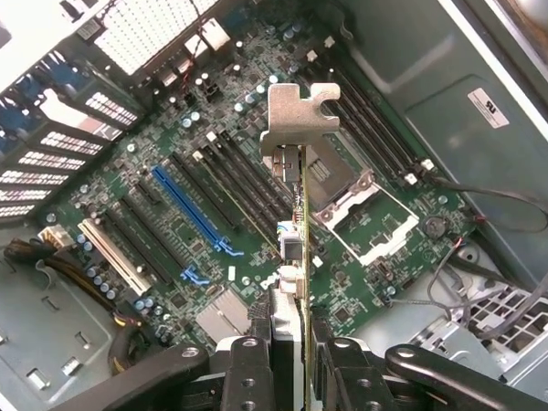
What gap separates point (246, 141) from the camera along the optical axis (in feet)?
1.109

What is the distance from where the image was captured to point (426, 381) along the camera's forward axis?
0.303ft

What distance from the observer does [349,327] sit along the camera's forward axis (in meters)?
0.349

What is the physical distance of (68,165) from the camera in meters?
0.300

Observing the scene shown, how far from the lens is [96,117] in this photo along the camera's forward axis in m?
0.266

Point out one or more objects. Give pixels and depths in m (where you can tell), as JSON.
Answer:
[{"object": "gpu", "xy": [298, 116]}, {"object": "motherboard", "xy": [132, 173], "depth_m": 0.335}]

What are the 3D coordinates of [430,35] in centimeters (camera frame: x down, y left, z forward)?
(-11.2, -10.3, 23.7)

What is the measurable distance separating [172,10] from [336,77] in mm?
156

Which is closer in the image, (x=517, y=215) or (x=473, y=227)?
(x=517, y=215)

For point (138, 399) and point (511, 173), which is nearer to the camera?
point (138, 399)

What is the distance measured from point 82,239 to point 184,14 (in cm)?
21.4

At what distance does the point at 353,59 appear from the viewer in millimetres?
341

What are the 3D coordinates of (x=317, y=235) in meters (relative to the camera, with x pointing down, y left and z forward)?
(0.028, -0.041, 0.344)

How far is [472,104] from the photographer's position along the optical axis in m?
0.249

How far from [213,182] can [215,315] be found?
4.91 inches

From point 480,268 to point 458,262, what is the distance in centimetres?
2.3

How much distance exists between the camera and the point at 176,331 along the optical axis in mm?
341

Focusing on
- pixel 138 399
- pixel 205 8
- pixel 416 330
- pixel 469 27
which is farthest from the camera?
pixel 416 330
